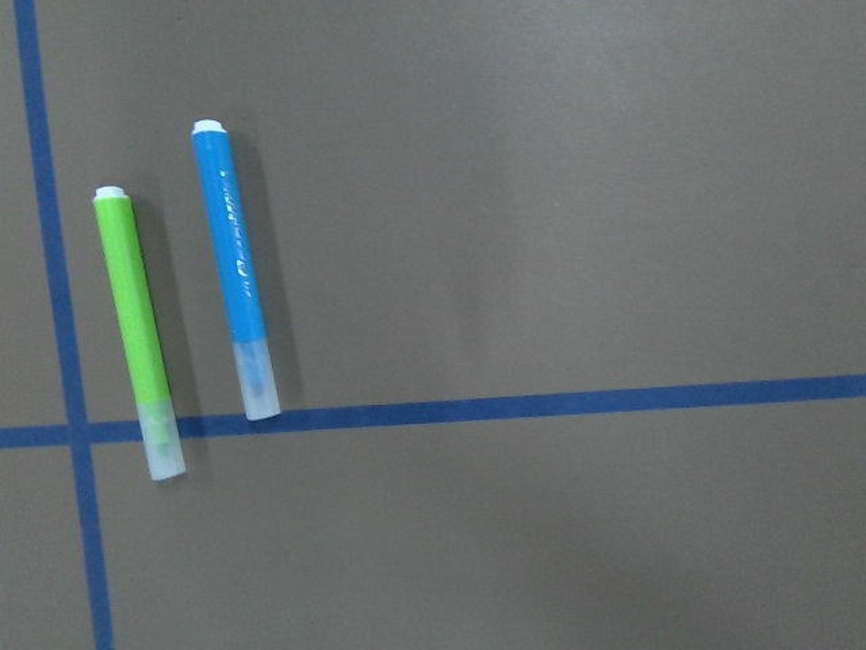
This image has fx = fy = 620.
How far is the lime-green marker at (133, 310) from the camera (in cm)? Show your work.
Physical size ≈ 13.4 cm
Endpoints: (108, 185), (168, 477)
Apparent size = √((168 - 108)² + (477 - 185)²) = 298 px
Depth = focal length × physical size / apparent size = 620 × 13.4 / 298 = 27.9 cm
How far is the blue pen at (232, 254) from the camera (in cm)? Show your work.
Physical size ≈ 13.3 cm
Endpoints: (206, 119), (265, 418)
Apparent size = √((265 - 206)² + (418 - 119)²) = 305 px
Depth = focal length × physical size / apparent size = 620 × 13.3 / 305 = 27.0 cm
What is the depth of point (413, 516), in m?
0.288
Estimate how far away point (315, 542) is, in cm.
29.0
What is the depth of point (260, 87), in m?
0.282
